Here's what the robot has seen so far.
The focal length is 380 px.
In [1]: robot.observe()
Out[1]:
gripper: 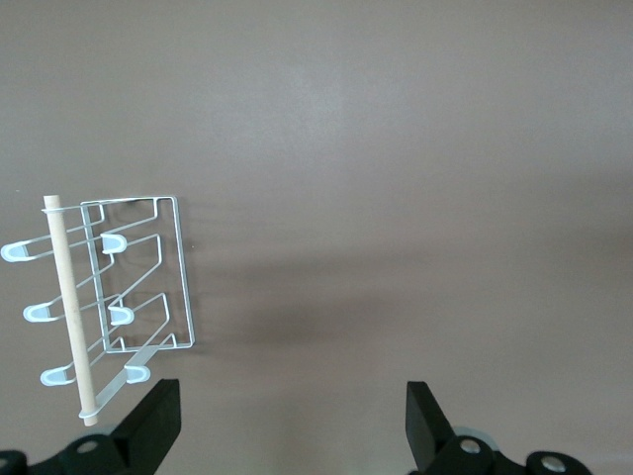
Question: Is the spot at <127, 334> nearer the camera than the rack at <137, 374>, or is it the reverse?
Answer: The rack at <137, 374>

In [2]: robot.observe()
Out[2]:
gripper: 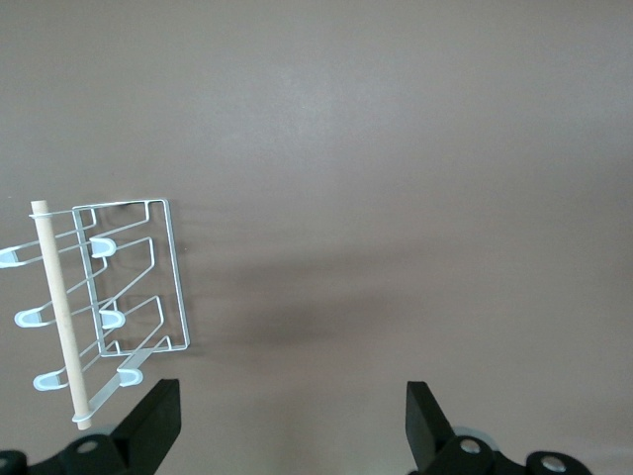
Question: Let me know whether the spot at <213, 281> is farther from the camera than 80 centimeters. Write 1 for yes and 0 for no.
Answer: 0

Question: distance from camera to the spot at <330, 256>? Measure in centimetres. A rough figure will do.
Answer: 56 centimeters

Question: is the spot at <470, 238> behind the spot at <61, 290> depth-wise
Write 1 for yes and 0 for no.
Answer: 1

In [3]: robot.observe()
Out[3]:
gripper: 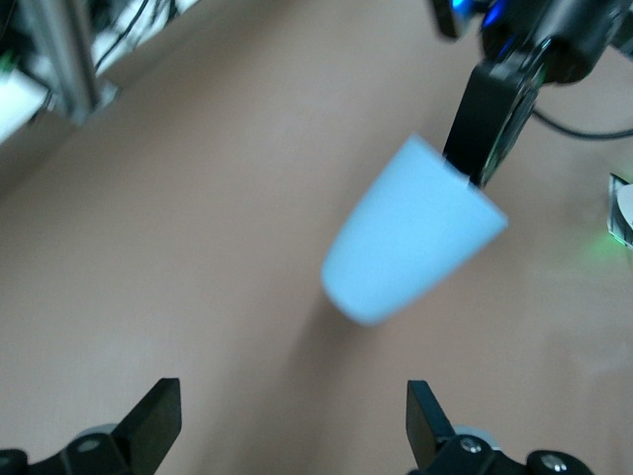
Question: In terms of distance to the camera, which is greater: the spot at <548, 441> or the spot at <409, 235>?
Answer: The spot at <548, 441>

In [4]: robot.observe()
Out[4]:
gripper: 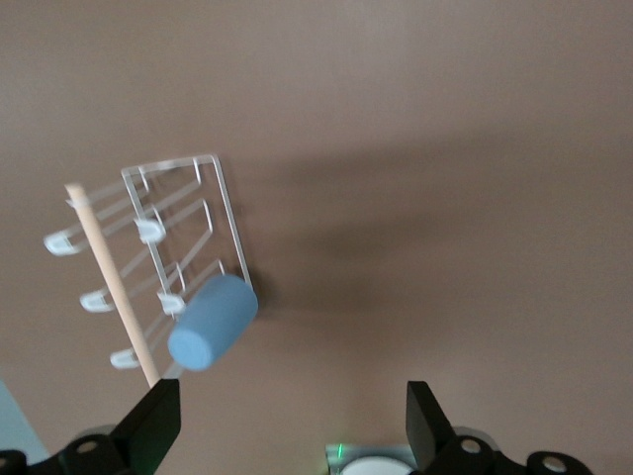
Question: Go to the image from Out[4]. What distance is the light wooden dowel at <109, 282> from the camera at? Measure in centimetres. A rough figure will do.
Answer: 37 centimeters

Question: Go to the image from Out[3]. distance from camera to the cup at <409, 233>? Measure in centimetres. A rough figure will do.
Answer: 27 centimeters

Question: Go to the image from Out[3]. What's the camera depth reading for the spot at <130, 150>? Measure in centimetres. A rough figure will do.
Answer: 51 centimeters

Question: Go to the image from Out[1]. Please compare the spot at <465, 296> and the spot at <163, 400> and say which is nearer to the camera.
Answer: The spot at <163, 400>

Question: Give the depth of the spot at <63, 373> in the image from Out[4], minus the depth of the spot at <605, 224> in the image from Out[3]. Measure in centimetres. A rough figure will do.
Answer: -13 centimeters

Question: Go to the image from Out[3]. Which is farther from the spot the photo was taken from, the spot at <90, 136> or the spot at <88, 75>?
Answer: The spot at <90, 136>

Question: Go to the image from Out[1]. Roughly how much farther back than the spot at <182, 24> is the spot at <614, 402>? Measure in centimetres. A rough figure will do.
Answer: 12 centimeters

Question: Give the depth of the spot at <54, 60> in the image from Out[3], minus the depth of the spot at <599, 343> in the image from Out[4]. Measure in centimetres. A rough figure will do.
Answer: -13 centimeters

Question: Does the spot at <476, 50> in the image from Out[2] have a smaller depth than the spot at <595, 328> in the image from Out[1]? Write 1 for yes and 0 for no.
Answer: 1

